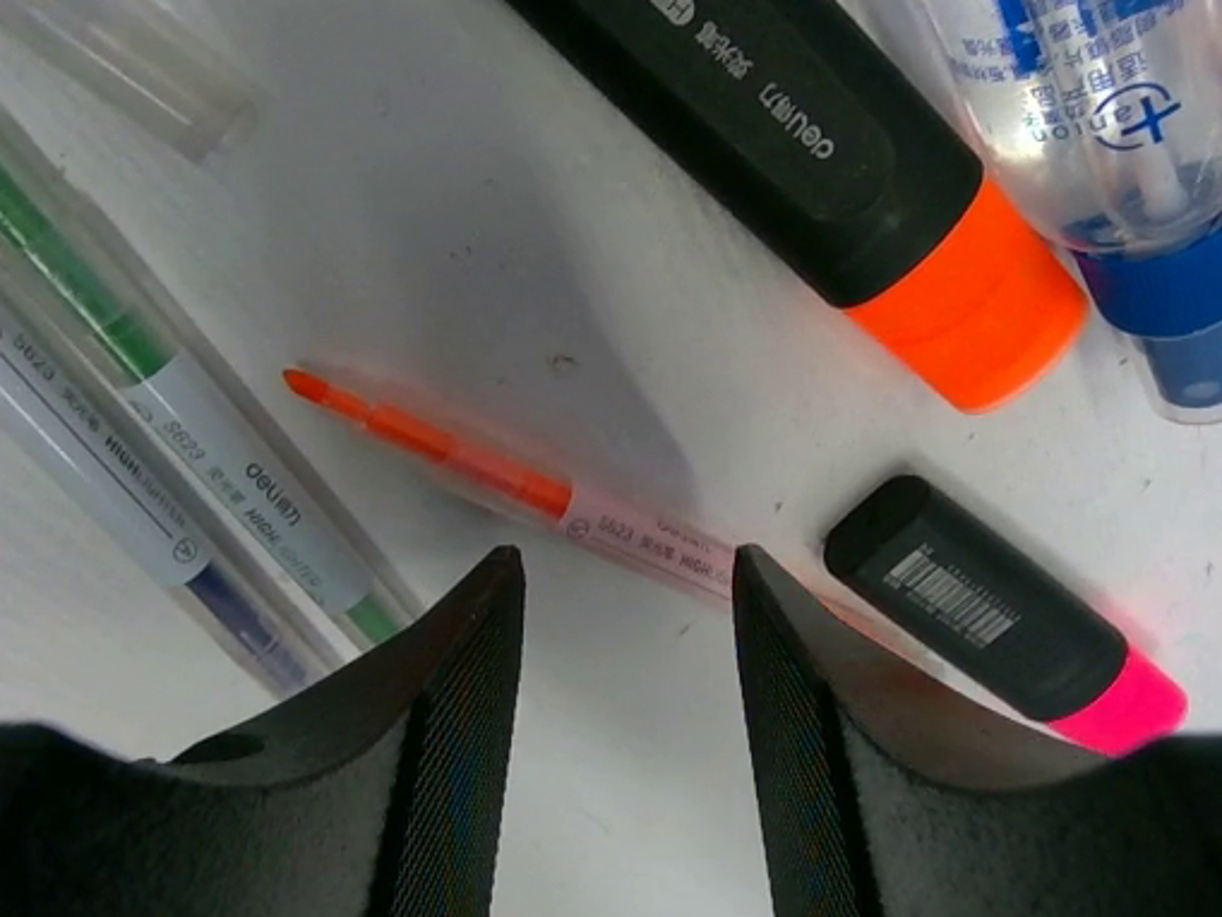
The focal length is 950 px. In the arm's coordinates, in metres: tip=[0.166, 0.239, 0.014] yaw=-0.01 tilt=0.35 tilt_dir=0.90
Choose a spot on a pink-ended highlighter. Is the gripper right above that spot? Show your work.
Pink-ended highlighter: at (913, 550)
Spot straight below the gripper: (617, 510)
Offset right in the image ≈ 0.051 m
Offset up in the image ≈ -0.012 m
Image right, in the arm's axes = (cos(yaw), sin(yaw)) = (cos(-0.01), sin(-0.01)) = (1.000, -0.010)
Image up, in the arm's axes = (-sin(yaw), cos(yaw)) = (0.010, 1.000)
Move = offset right · image right + offset up · image up = 0.051 · (1.000, -0.010) + (-0.012) · (0.010, 1.000) = (0.051, -0.013) m
New position = tip + move = (0.166, 0.239) + (0.051, -0.013) = (0.217, 0.226) m
Length of the move = √(0.051² + (-0.013)²) = 0.053 m
Lined up (within 0.02 m)? 0.053 ≥ 0.02, so no
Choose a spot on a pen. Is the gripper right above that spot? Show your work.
Pen: at (49, 226)
Spot straight below the gripper: (617, 510)
Offset right in the image ≈ -0.069 m
Offset up in the image ≈ 0.056 m
Image right, in the arm's axes = (cos(yaw), sin(yaw)) = (cos(-0.01), sin(-0.01)) = (1.000, -0.010)
Image up, in the arm's axes = (-sin(yaw), cos(yaw)) = (0.010, 1.000)
Move = offset right · image right + offset up · image up = -0.069 · (1.000, -0.010) + 0.056 · (0.010, 1.000) = (-0.068, 0.057) m
New position = tip + move = (0.166, 0.239) + (-0.068, 0.057) = (0.098, 0.296) m
Length of the move = √((-0.068)² + 0.057²) = 0.089 m
Lined up (within 0.02 m)? 0.089 ≥ 0.02, so no
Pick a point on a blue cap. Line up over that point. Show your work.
Blue cap: at (1179, 303)
Spot straight below the gripper: (617, 510)
Offset right in the image ≈ 0.076 m
Offset up in the image ≈ 0.040 m
Image right, in the arm's axes = (cos(yaw), sin(yaw)) = (cos(-0.01), sin(-0.01)) = (1.000, -0.010)
Image up, in the arm's axes = (-sin(yaw), cos(yaw)) = (0.010, 1.000)
Move = offset right · image right + offset up · image up = 0.076 · (1.000, -0.010) + 0.040 · (0.010, 1.000) = (0.076, 0.039) m
New position = tip + move = (0.166, 0.239) + (0.076, 0.039) = (0.242, 0.278) m
Length of the move = √(0.076² + 0.039²) = 0.085 m
Lined up already (within 0.02 m)? 0.085 ≥ 0.02, so no
